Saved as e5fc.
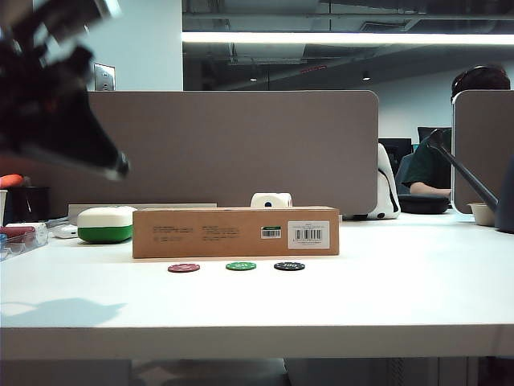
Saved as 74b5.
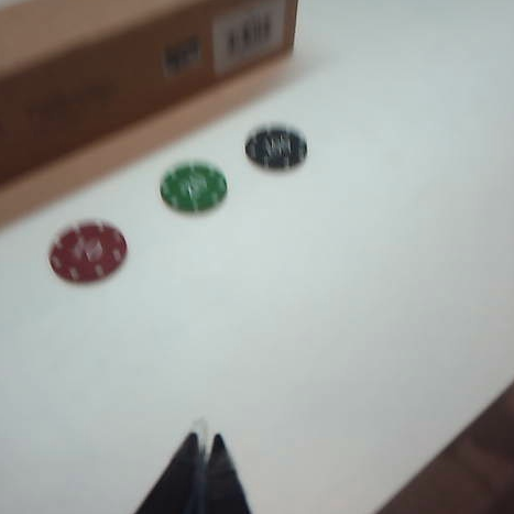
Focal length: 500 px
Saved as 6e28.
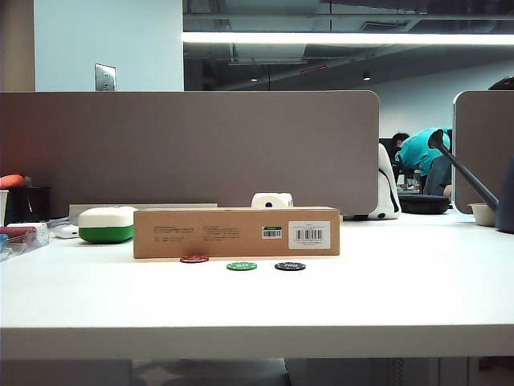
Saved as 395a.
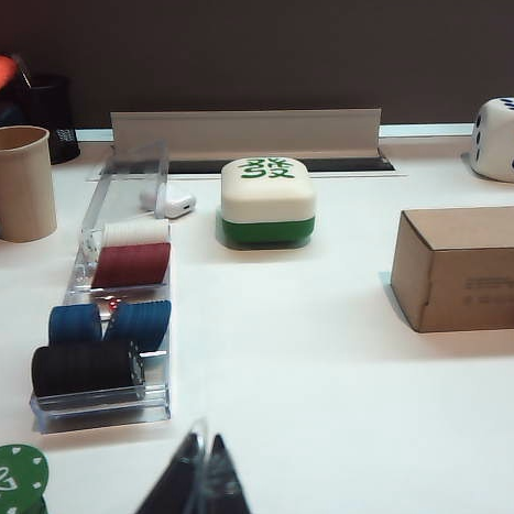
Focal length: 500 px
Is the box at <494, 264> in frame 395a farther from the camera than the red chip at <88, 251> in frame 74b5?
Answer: yes
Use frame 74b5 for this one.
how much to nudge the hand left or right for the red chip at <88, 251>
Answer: left by 7.7 cm
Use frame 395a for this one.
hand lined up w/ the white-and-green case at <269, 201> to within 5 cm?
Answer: no
